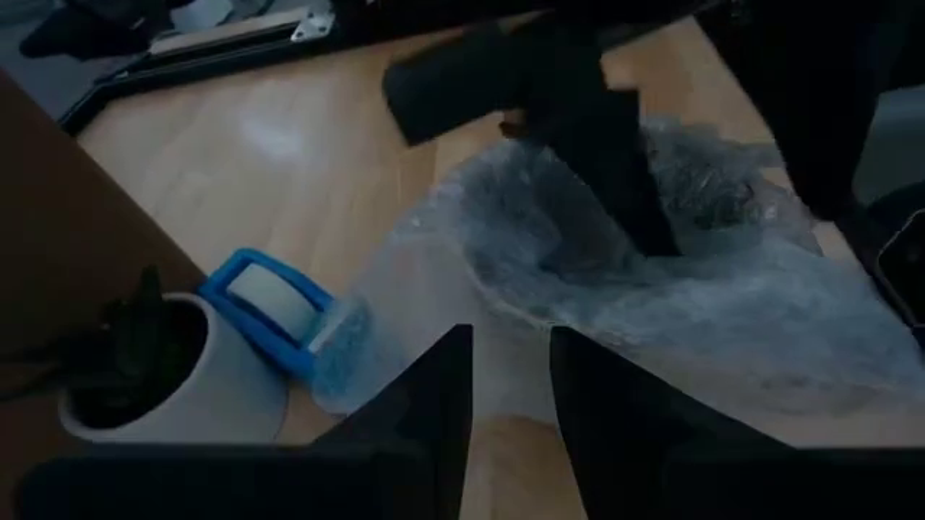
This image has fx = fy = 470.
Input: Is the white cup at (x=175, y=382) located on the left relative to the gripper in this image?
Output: yep
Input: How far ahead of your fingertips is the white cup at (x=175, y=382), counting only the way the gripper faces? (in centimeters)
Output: approximately 8.7 centimeters
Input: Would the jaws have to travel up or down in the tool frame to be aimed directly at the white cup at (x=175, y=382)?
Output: down
